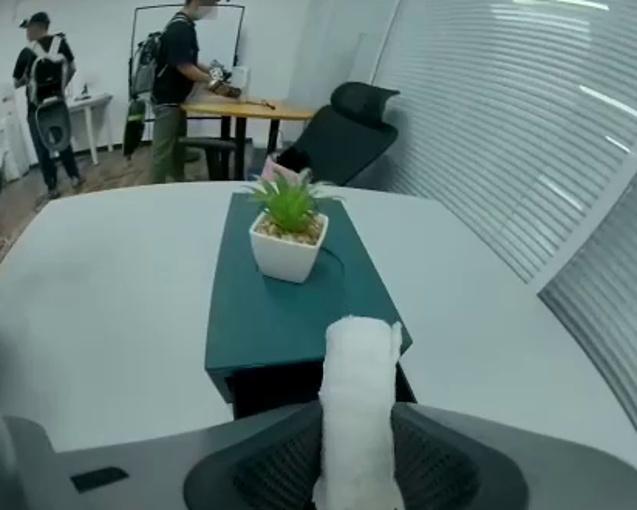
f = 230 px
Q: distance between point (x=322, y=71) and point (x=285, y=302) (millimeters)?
2207
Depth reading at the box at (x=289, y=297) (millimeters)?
191
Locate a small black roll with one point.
Not found.
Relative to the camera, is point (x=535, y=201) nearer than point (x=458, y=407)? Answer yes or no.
No.
